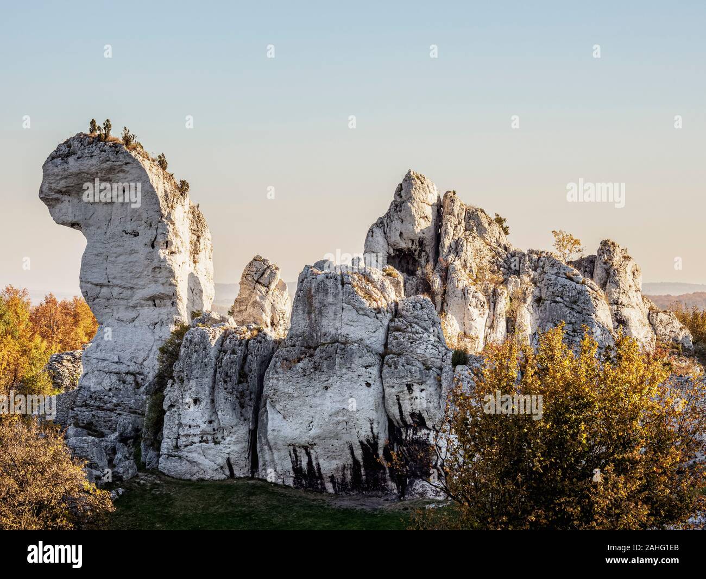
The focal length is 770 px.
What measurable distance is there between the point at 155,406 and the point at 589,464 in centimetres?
2733

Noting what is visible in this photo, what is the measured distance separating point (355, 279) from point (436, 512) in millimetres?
13607

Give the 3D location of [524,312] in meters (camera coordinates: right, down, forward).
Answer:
(17.31, 2.35, 77.50)

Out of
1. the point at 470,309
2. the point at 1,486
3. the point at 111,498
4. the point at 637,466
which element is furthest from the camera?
the point at 470,309

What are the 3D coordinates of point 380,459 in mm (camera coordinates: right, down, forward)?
(1323, 8018, 36406)

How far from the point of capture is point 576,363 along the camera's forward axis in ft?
89.1

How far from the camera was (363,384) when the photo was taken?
39531 mm

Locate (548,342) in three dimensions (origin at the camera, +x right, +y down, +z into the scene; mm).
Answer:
(7327, 1997, 28875)

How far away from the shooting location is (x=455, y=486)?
27750mm

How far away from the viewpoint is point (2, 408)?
48719mm

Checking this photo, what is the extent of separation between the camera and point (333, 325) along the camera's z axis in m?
40.9

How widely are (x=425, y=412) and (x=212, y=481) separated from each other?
471 inches

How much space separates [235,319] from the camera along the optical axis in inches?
2603

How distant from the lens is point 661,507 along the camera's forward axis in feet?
85.0

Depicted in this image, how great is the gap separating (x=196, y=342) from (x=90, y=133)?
1840 cm

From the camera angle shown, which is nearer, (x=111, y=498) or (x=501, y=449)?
(x=501, y=449)

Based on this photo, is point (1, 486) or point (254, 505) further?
point (254, 505)

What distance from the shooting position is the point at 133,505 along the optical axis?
3700 cm

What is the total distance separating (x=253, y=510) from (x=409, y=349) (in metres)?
11.2

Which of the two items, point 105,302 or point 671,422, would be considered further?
point 105,302

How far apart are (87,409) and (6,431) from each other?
1591cm

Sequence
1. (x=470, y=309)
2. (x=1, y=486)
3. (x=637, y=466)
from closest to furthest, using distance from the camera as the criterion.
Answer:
(x=637, y=466), (x=1, y=486), (x=470, y=309)
